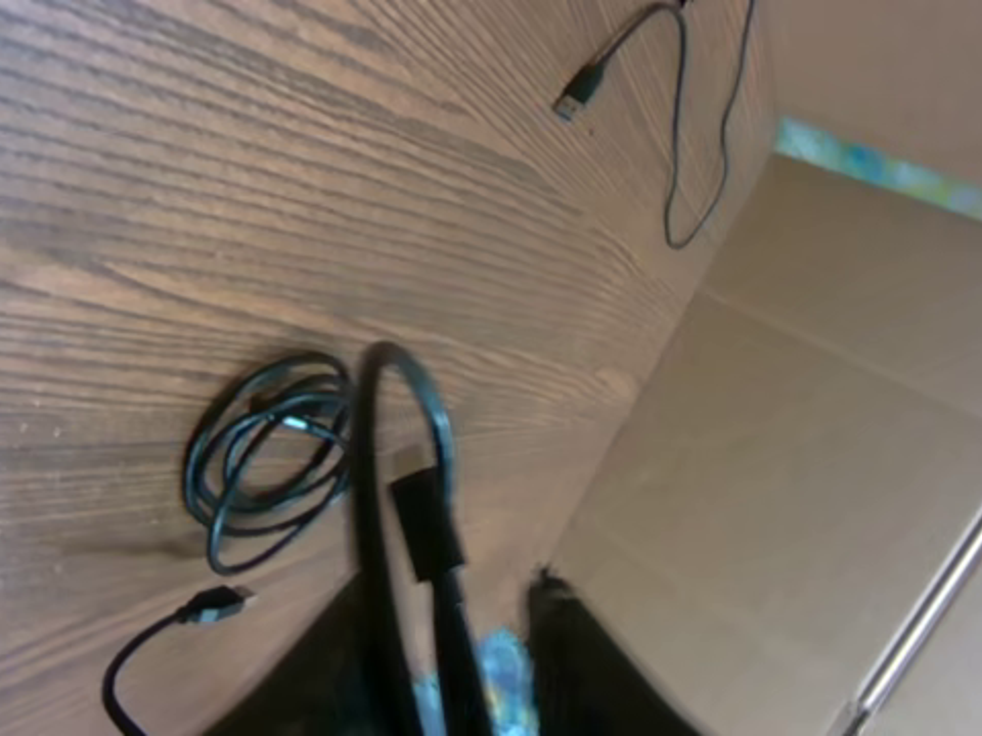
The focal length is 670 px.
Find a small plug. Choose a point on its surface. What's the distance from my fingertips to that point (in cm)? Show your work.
Where the fingertips would meet: at (459, 604), depth ≈ 9.5 cm
Small plug: at (579, 88), depth ≈ 40.7 cm
Ahead = object depth − fingertip depth = 40.7 − 9.5 = 31.2 cm
Right of the fingertips ≈ 7.1 cm
Down from the fingertips ≈ -20.6 cm
Total distance = √(ahead² + right² + down²) = √(31.2² + 7.1² + (-20.6)²) = 38.1 cm
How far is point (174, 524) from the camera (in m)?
0.32
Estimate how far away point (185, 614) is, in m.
0.35
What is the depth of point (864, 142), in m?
0.80
